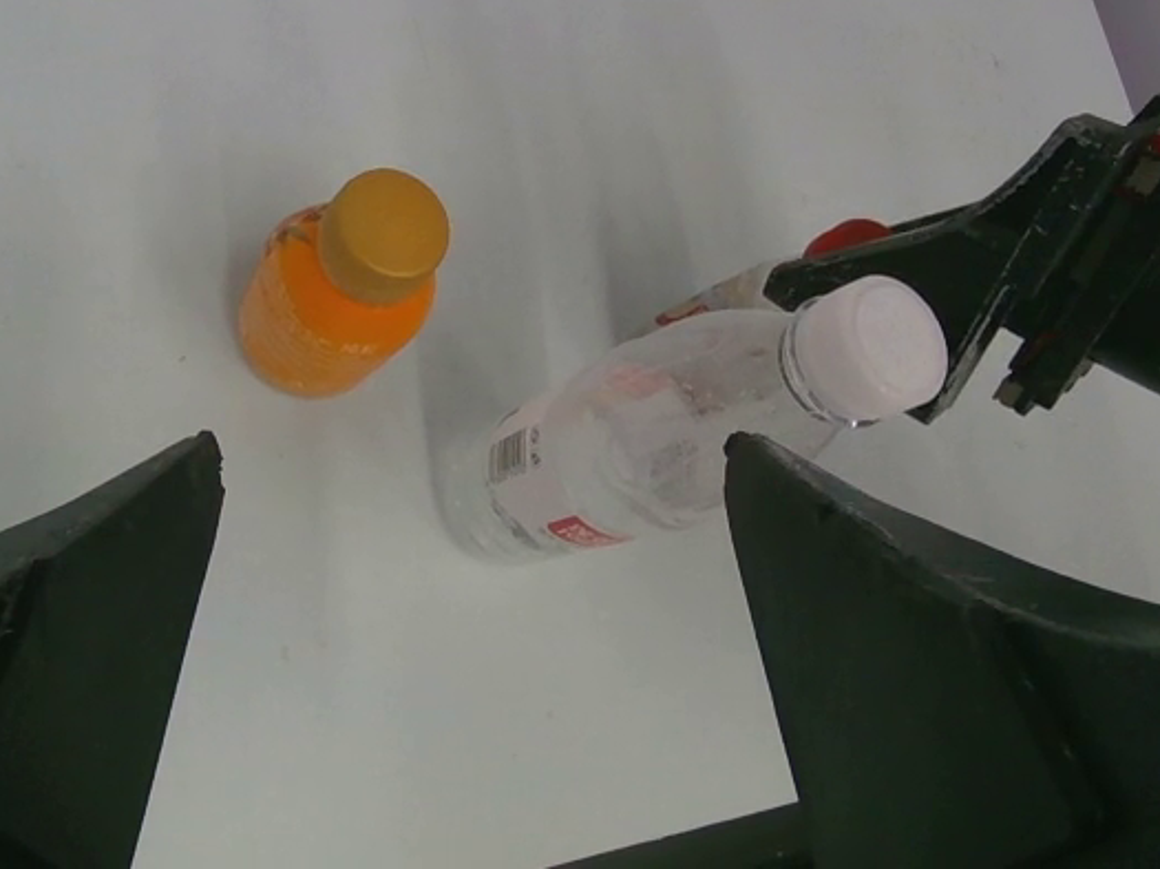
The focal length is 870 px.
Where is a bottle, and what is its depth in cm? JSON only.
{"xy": [336, 299], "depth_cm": 29.0}
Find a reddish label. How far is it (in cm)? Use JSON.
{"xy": [573, 527], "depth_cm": 29.3}
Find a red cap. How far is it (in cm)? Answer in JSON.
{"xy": [849, 233], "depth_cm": 32.3}
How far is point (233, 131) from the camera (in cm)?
38.9
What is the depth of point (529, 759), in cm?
36.5
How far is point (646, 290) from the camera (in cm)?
46.2
